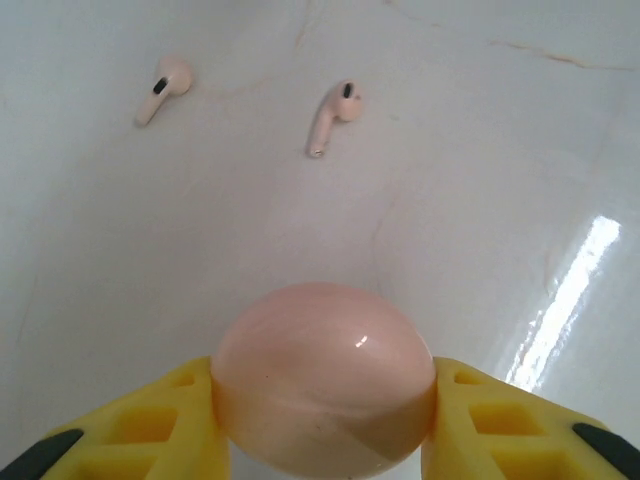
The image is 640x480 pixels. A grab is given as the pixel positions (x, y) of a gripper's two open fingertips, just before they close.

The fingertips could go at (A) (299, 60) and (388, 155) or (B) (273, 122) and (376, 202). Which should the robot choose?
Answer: A

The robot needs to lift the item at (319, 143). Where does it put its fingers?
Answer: [[305, 149], [366, 75]]

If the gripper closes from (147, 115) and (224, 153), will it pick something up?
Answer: No

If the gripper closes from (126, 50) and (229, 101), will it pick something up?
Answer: Yes

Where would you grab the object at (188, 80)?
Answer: [[133, 70], [209, 103]]

